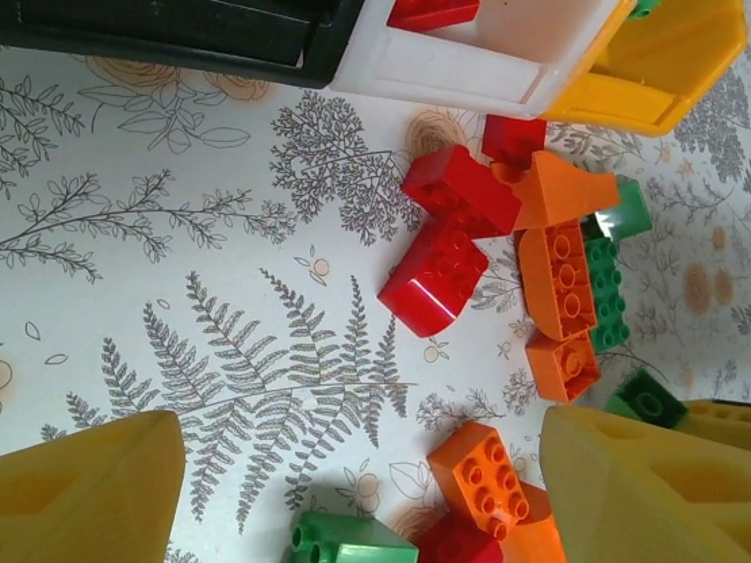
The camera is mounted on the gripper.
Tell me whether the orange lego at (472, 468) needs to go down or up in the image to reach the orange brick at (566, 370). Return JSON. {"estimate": "up"}
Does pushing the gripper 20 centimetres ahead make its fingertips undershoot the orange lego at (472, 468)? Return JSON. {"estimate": false}
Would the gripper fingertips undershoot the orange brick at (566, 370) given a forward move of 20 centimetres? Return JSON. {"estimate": false}
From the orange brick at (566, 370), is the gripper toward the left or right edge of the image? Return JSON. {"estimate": "left"}
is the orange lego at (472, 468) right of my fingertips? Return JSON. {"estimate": true}
